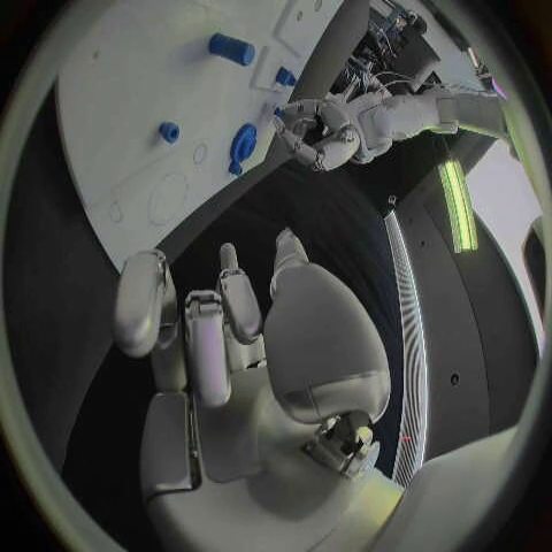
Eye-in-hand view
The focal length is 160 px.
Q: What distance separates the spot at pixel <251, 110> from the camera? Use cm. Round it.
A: 19 centimeters.
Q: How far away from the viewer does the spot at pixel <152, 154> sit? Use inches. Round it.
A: 4 inches.
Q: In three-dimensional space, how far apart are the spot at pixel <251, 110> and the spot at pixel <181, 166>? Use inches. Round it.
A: 5 inches.
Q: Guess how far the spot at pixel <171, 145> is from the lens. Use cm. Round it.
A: 12 centimeters.
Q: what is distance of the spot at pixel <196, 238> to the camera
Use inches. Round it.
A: 13 inches.
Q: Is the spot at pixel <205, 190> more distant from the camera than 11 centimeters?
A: Yep.
